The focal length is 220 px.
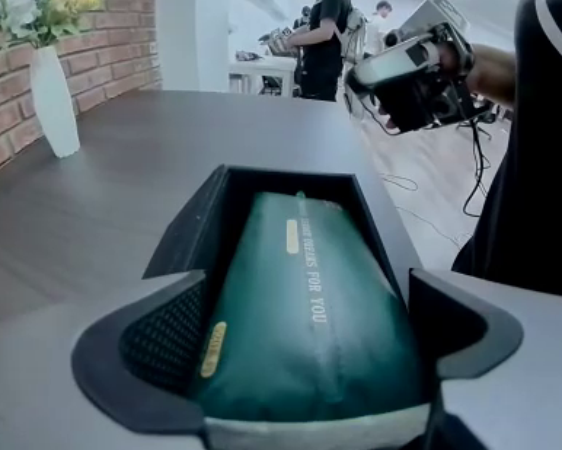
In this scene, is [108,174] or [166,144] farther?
[166,144]

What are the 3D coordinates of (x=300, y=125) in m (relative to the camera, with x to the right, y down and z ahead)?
(0.044, -0.229, 0.471)

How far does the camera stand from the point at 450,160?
2.095 meters

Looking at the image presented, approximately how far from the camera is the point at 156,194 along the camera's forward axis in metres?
0.282

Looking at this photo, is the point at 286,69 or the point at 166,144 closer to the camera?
the point at 166,144

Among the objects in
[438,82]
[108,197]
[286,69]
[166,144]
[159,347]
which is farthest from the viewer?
[286,69]

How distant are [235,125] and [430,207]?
5.586ft

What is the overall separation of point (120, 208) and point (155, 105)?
442mm

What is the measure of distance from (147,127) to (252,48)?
2.271 metres

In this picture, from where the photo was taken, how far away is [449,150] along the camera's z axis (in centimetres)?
230.1

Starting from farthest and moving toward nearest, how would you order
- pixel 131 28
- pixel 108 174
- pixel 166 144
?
pixel 131 28 > pixel 166 144 > pixel 108 174

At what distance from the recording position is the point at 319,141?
1.366 feet

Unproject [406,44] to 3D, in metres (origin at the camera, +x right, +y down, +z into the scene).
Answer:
(0.116, -0.163, 0.137)

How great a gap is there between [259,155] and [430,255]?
1.353 metres

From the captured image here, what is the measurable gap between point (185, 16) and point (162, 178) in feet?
2.628

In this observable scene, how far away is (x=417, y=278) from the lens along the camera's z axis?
0.084 metres

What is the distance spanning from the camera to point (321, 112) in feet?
1.823

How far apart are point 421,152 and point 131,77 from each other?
2774 millimetres

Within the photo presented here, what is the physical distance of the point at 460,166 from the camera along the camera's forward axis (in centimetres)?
201.6

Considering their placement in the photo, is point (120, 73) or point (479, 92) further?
point (120, 73)

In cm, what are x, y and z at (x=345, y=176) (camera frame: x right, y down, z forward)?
(5.7, -4.1, 18.2)

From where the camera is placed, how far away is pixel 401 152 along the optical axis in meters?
2.151

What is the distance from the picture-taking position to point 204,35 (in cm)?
69.0
